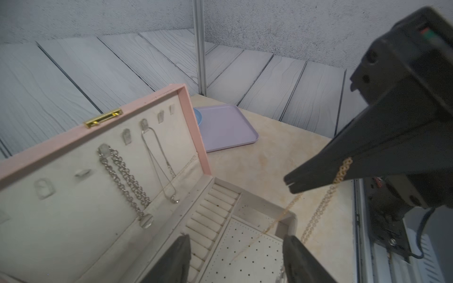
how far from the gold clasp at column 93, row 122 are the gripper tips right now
6.0 inches
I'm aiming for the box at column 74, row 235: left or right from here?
left
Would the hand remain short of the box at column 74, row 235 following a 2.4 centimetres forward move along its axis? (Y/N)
Y
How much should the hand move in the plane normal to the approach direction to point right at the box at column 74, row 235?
left: 5.9 inches, then down: 1.9 inches
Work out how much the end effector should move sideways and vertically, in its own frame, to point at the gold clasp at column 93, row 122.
left: 4.9 inches, then up: 1.7 inches
